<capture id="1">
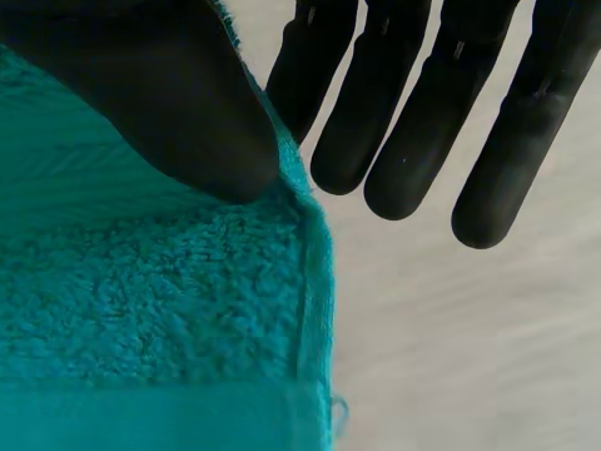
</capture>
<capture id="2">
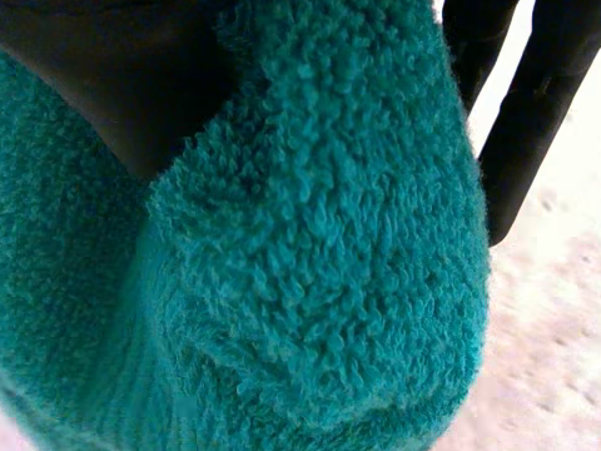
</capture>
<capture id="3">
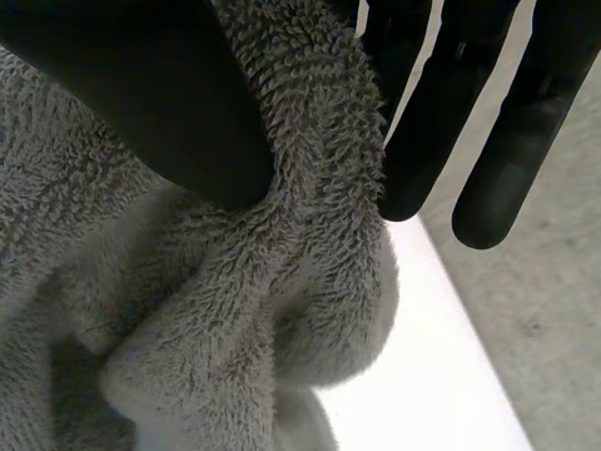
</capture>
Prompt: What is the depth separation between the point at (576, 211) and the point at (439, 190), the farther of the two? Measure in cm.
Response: about 13 centimeters

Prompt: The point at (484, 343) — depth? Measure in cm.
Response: about 67 centimeters

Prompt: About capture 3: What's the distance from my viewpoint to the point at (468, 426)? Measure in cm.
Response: about 53 centimeters

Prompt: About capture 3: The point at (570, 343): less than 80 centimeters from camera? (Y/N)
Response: Y

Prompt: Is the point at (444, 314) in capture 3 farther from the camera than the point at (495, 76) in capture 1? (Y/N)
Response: Y

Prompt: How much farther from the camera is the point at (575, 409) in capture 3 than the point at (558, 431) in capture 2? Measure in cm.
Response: 10 centimeters

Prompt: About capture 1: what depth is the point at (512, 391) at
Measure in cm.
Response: about 64 centimeters

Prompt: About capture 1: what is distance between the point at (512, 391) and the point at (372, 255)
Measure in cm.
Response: about 27 centimeters

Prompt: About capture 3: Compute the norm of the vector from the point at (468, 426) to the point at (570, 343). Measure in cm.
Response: about 19 centimeters

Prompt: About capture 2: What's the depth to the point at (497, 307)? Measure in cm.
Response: about 53 centimeters

